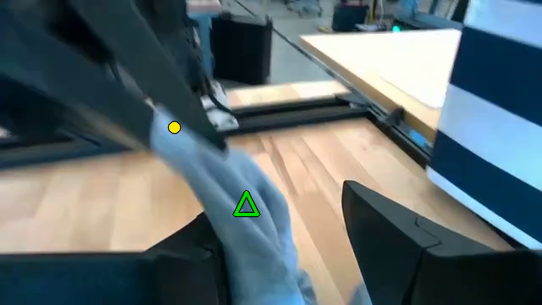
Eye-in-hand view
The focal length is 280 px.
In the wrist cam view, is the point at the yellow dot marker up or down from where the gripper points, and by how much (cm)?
up: 4
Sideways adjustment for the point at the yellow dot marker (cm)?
left: 3
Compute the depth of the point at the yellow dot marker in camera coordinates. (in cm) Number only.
7
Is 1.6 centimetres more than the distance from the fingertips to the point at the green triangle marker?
No.
